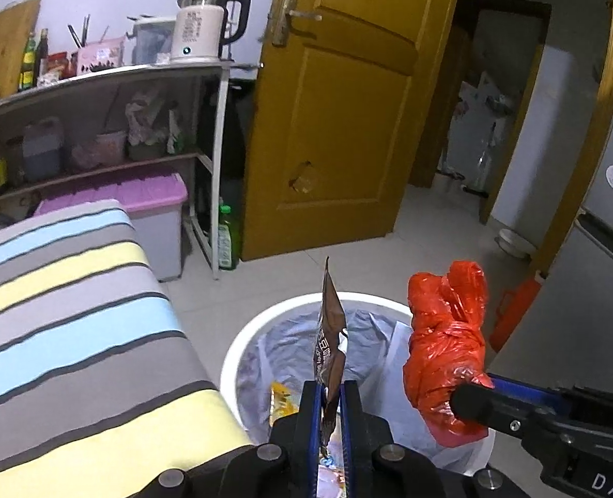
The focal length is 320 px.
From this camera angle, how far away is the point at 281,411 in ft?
1.01

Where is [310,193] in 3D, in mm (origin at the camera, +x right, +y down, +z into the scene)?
(13, -218, 1231)

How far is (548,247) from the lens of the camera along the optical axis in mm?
909

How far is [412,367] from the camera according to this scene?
158mm

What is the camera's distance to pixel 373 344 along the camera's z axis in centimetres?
35.3

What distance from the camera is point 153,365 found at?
0.18 metres

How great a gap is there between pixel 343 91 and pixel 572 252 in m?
0.93

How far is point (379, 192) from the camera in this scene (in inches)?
56.72

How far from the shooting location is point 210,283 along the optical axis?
1.09 m

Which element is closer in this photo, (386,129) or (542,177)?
(386,129)

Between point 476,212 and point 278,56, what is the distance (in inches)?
90.74

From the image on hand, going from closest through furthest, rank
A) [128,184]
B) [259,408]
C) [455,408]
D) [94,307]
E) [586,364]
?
[455,408] < [94,307] < [259,408] < [586,364] < [128,184]

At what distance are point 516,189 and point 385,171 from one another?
134.4 centimetres

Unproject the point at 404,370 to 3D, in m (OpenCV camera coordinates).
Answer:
(0.055, 0.067, 0.164)

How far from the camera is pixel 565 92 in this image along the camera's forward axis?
4.759ft

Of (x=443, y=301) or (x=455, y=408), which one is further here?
(x=443, y=301)

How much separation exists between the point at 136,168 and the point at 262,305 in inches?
28.56
